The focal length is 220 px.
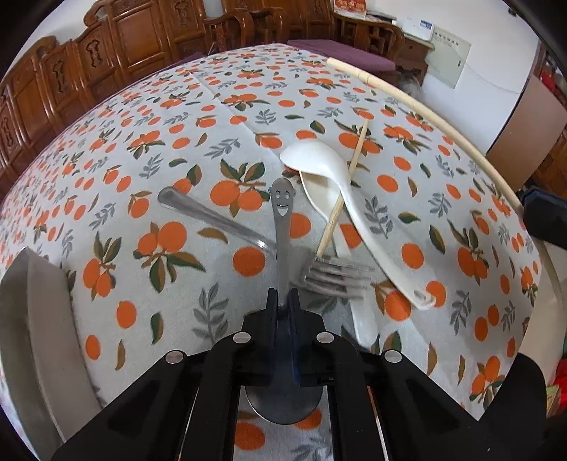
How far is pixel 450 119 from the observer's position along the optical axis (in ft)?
3.43

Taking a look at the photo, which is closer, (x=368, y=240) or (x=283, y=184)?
(x=368, y=240)

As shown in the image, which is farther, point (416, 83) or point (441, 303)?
point (416, 83)

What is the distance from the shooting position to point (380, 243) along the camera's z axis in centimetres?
14.9

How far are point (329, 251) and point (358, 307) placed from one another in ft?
0.14

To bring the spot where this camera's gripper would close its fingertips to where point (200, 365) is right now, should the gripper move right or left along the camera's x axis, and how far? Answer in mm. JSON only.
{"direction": "left", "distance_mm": 31}

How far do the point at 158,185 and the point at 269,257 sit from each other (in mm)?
128

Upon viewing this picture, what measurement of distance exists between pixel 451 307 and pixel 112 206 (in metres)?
0.31

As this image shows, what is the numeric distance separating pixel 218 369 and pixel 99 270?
155mm

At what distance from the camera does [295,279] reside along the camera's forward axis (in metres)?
0.14

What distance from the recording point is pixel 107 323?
11.6 centimetres

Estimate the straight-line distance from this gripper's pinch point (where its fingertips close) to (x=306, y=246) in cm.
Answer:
3.9

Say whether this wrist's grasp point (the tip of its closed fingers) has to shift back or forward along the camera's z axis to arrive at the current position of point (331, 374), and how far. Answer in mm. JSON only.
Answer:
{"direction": "back", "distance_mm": 66}

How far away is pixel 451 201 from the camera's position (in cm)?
17.1

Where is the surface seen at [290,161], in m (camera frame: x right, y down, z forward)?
(0.006, -0.062, 0.162)

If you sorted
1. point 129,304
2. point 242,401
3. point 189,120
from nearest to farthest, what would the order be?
point 242,401 < point 129,304 < point 189,120

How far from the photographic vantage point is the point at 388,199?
16.8cm

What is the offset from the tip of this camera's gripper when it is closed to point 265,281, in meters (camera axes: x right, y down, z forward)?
(-0.011, -0.010, 0.006)

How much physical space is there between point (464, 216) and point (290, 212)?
17.8cm

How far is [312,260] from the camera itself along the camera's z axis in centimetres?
14.2

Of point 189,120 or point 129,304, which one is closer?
point 129,304

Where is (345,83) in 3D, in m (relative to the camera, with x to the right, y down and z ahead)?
(0.104, -0.263, 0.284)

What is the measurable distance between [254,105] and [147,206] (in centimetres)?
18.0

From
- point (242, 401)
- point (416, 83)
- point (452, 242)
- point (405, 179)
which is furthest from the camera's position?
point (416, 83)

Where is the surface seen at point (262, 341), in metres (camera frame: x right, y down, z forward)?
(-0.008, 0.039, 0.079)

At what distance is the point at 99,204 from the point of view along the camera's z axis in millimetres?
168

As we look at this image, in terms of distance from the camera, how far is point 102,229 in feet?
0.50
